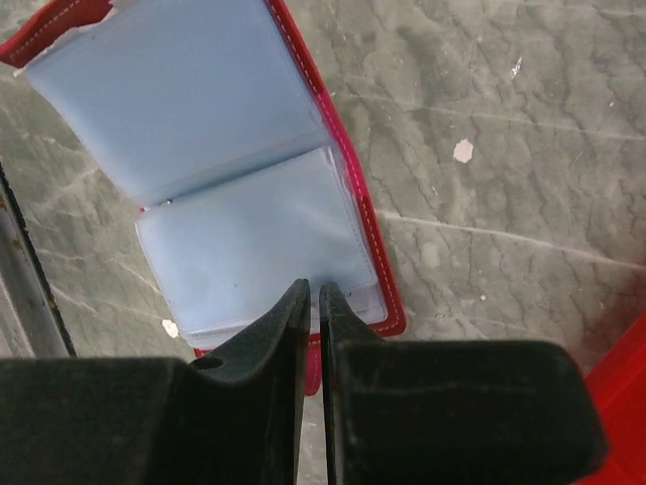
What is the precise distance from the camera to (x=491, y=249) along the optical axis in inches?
5.70

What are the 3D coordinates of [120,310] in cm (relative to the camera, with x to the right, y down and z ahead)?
(-11.0, 3.7, 20.7)

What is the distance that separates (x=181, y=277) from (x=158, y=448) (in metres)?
0.15

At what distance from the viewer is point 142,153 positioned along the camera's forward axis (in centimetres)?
15.3

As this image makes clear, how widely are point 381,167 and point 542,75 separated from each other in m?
0.06

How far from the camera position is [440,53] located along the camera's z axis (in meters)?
0.13

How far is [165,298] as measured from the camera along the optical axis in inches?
7.70

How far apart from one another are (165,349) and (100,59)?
0.14 metres

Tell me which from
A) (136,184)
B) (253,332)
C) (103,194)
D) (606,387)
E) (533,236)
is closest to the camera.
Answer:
(253,332)

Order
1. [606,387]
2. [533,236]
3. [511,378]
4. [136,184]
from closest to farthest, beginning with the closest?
1. [511,378]
2. [606,387]
3. [533,236]
4. [136,184]

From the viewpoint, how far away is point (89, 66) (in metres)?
0.13

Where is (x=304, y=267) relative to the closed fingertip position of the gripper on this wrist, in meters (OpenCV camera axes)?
(-0.007, -0.006, 0.006)

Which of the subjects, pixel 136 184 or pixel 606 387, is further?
pixel 136 184

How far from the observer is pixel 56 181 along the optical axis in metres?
0.20

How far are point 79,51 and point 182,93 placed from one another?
3.4cm

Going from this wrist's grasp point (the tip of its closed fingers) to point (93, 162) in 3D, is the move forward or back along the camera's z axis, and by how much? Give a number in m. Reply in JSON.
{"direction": "forward", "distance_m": 0.037}

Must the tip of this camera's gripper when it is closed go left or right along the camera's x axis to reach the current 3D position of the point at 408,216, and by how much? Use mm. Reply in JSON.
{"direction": "right", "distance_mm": 32}

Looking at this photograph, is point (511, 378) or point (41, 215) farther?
point (41, 215)

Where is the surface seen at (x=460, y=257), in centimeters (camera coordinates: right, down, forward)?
(4.9, 0.7, 14.9)

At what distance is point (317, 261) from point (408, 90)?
7.0 centimetres

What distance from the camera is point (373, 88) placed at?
14.2 centimetres

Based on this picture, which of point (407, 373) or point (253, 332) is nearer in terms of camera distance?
point (407, 373)

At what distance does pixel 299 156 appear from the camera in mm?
146

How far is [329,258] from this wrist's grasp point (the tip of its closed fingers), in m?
0.01

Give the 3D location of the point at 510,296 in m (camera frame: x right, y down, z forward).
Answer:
(0.067, 0.021, 0.147)

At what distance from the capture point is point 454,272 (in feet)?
0.49
